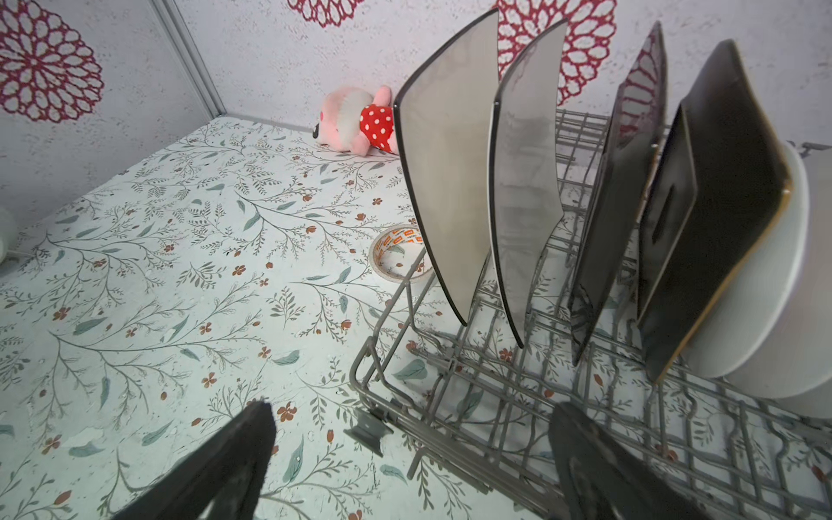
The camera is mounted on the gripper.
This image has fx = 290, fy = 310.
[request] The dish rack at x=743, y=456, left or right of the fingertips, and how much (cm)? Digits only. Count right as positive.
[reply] +26.5
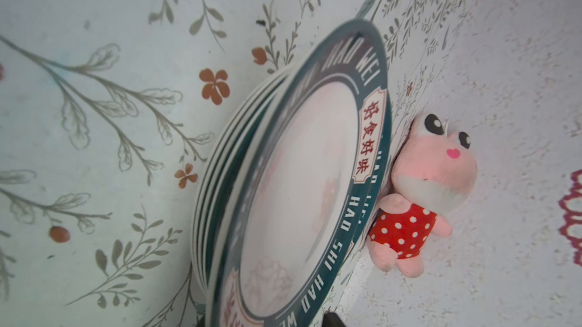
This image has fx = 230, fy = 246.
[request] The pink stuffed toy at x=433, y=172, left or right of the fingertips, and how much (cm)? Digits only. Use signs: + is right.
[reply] +20.3
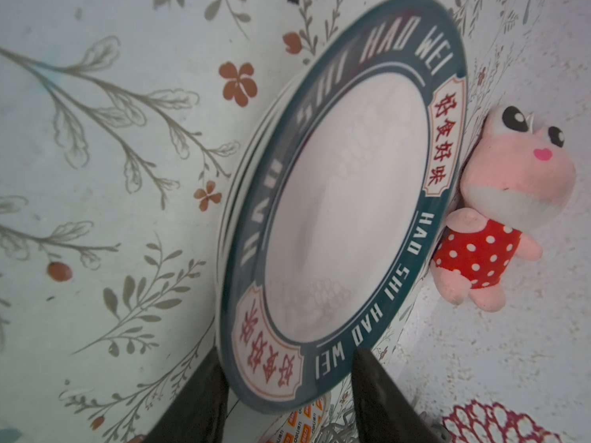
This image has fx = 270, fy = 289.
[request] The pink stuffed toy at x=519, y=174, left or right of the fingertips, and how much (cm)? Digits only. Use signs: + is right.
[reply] +22.4
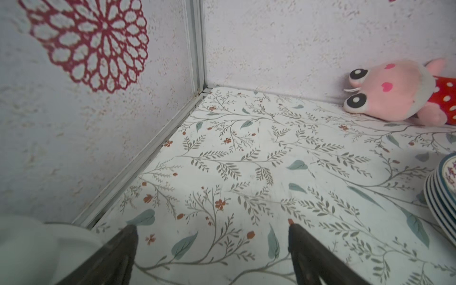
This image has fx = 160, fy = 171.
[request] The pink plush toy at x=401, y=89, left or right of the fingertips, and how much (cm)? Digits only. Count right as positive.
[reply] +32.2
